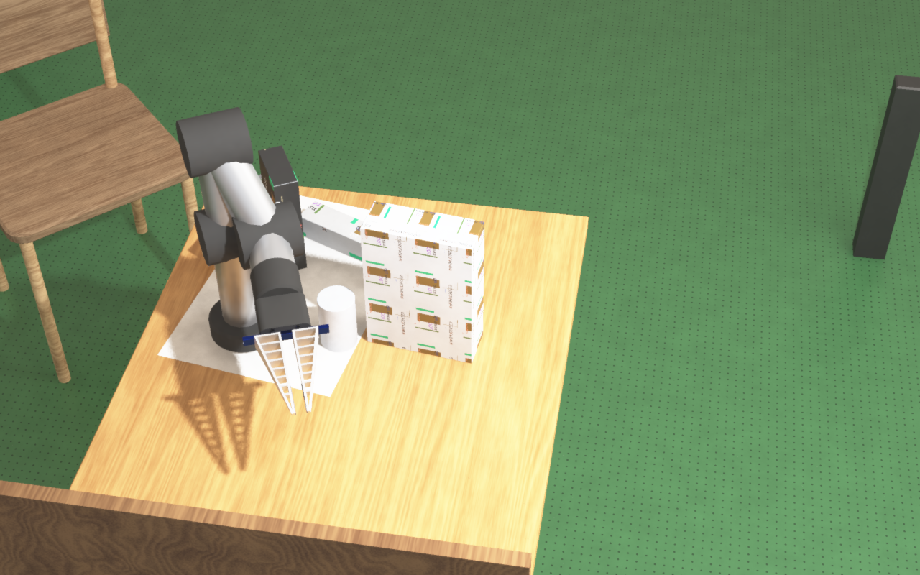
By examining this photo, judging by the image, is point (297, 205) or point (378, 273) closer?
point (378, 273)

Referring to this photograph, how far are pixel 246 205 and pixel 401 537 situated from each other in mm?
578

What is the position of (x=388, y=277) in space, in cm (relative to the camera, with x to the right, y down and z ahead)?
(-10.3, -1.4, 200.9)

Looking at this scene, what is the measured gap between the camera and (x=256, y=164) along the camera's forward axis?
12.661ft

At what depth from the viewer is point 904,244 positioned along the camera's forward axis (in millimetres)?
3610

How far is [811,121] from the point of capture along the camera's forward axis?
3.998m

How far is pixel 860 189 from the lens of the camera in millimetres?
3775

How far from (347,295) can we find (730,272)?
170.2cm

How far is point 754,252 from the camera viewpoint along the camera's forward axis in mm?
3589

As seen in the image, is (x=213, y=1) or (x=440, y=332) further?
(x=213, y=1)

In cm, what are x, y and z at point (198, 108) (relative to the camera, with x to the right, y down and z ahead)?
(-75.7, -51.7, 405.1)

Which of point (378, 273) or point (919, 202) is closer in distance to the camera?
point (378, 273)

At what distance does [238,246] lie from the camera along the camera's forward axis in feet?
6.446

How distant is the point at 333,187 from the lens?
3.787 meters

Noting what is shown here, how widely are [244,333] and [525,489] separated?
0.490 metres

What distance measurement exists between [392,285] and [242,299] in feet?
0.734

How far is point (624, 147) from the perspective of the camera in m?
3.912
